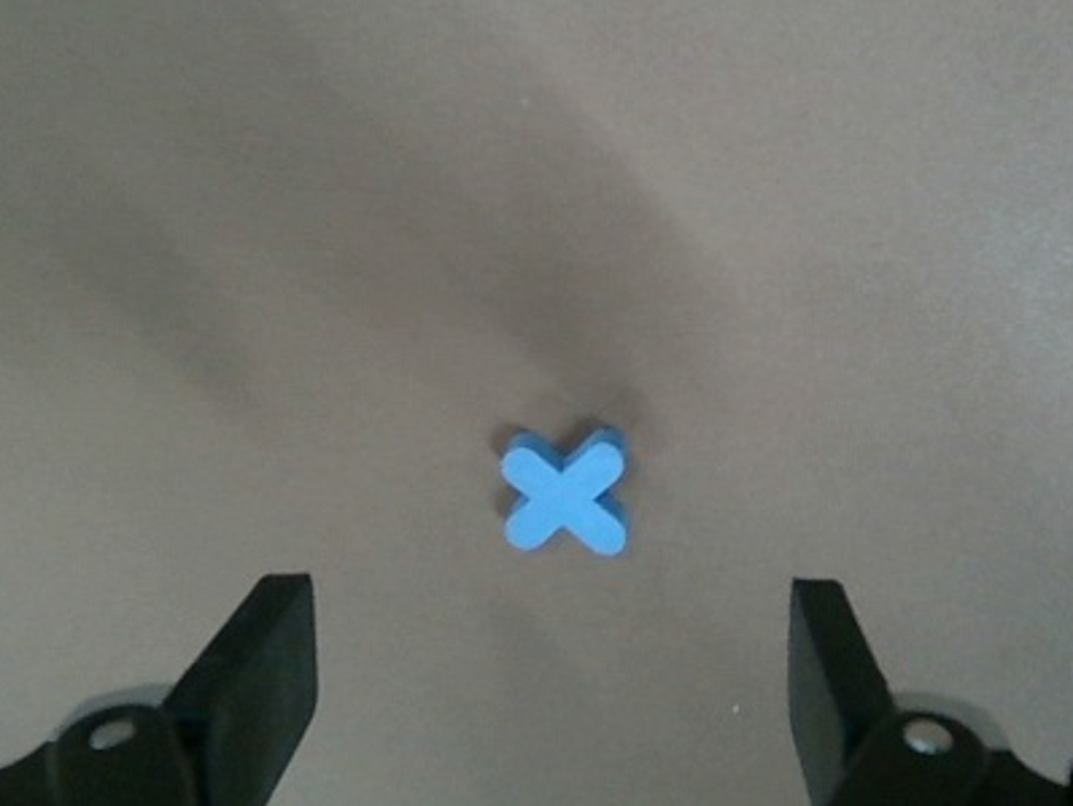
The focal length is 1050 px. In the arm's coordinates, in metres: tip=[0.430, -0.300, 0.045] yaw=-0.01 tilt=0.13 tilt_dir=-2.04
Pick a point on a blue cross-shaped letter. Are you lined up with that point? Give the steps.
Blue cross-shaped letter: pixel (562, 486)
Spot straight below the gripper: (576, 527)
Error right in the picture ≈ -0.003 m
Error up in the picture ≈ 0.009 m
Picture right, in the arm's axes = (cos(yaw), sin(yaw)) = (cos(-0.01), sin(-0.01)) = (1.000, -0.010)
Picture up, in the arm's axes = (-sin(yaw), cos(yaw)) = (0.010, 1.000)
Move = error right * picture right + error up * picture up = -0.003 * (1.000, -0.010) + 0.009 * (0.010, 1.000) = (-0.003, 0.009) m
Target = tip + move = (0.430, -0.300) + (-0.003, 0.009) = (0.427, -0.291) m
Distance to move = sqrt((-0.003)^2 + 0.009^2) = 0.009 m
Lined up (within 0.02 m)? 0.009 < 0.02, so yes
